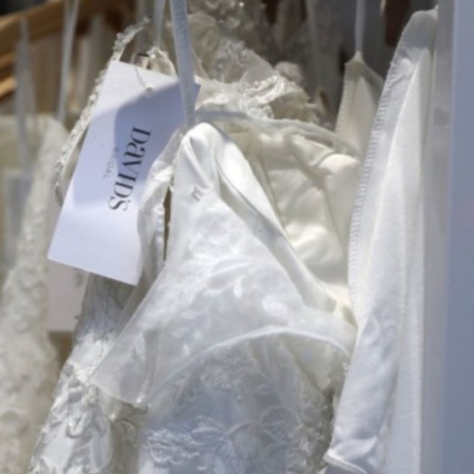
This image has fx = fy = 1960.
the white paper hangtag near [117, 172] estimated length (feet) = 0.6
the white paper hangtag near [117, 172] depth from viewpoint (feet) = 5.4
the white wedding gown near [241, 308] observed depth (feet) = 5.0
